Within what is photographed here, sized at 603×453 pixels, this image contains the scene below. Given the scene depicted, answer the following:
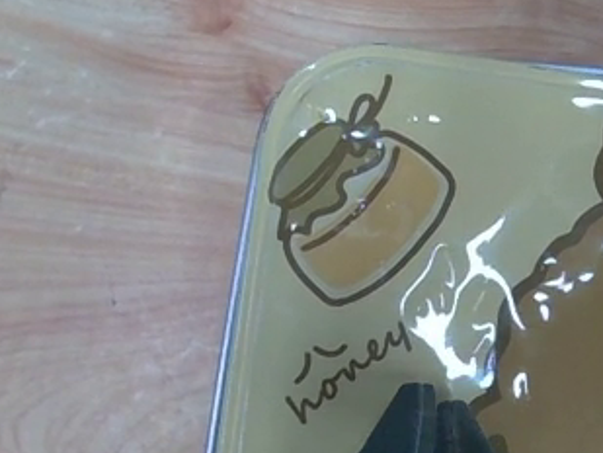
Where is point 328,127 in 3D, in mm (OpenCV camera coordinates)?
(5, -17, 147)

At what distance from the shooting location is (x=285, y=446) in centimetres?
14.6

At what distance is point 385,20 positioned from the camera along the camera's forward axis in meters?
0.21

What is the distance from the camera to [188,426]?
0.679 feet

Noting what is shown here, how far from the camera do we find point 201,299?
20.8cm

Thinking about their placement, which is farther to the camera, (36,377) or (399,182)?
(36,377)

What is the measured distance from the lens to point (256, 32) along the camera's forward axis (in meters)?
0.21

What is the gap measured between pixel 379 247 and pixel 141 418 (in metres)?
0.09

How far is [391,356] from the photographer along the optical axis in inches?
5.70

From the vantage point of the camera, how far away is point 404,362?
145mm

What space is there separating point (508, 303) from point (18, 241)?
0.399ft

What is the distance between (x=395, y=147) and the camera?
14.6cm

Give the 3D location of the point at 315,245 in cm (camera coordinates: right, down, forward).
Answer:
(0.3, 0.3, 14.6)

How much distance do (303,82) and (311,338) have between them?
0.04 meters

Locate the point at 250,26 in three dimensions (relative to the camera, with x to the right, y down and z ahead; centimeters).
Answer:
(-1.1, -4.7, 20.9)

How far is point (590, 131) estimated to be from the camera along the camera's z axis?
143mm

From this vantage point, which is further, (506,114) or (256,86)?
(256,86)

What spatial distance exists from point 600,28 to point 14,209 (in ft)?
0.48

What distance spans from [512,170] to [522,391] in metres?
0.04

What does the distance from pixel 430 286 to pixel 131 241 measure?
89 mm

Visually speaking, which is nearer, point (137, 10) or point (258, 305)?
point (258, 305)
